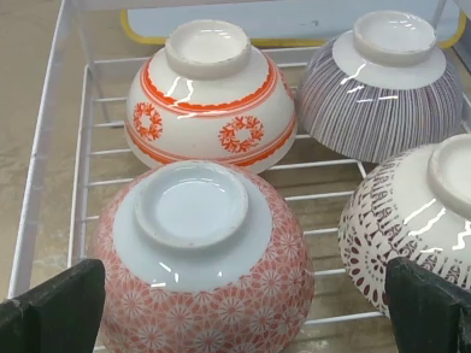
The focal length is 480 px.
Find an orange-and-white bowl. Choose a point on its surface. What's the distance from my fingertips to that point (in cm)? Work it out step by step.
Where the fingertips would meet: pixel (244, 268), depth ≈ 15.0 cm
Orange-and-white bowl: pixel (208, 98), depth ≈ 26.2 cm
Forward = object depth - fingertip depth = 26.2 - 15.0 = 11.2 cm
Right of the fingertips ≈ -2.0 cm
Down from the fingertips ≈ -8.2 cm
Straight-line distance = sqrt(forward^2 + right^2 + down^2) = sqrt(11.2^2 + (-2.0)^2 + (-8.2)^2) = 14.0 cm
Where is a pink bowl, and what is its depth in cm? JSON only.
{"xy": [176, 331], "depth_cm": 19.0}
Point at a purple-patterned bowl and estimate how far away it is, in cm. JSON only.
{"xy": [380, 88], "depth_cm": 27.4}
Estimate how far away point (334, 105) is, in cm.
28.7
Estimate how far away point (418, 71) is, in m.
0.275
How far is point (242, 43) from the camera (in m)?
0.268
